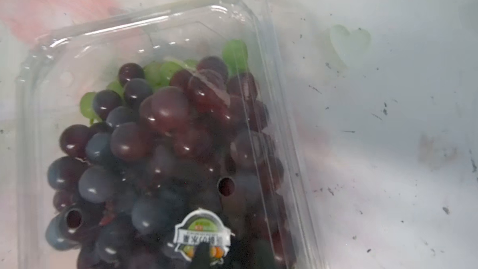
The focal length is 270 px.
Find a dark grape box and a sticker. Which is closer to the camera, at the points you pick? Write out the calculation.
Dark grape box: pixel (159, 156), depth ≈ 14.0 cm
Sticker: pixel (188, 236), depth ≈ 11.4 cm
Comparison: 11.4 < 14.0
Closer to the camera: sticker
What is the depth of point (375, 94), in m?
0.216
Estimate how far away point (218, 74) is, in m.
0.150
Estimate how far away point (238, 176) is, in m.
0.135
